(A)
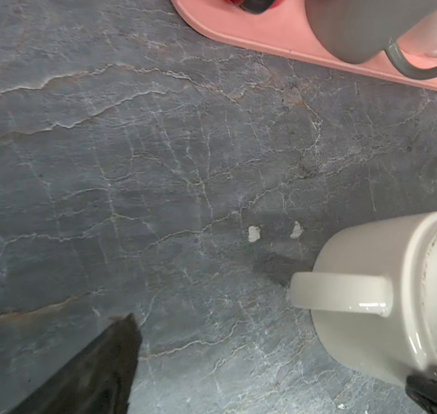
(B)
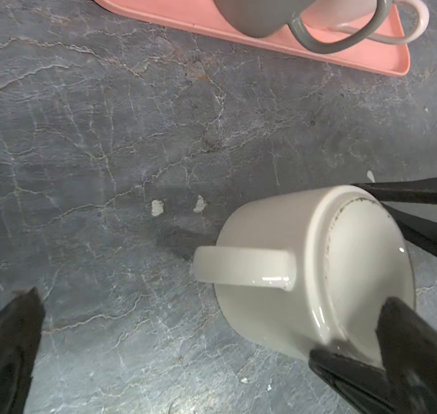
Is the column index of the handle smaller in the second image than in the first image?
yes
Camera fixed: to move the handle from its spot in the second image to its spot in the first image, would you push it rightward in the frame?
yes
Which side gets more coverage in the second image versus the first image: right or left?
right
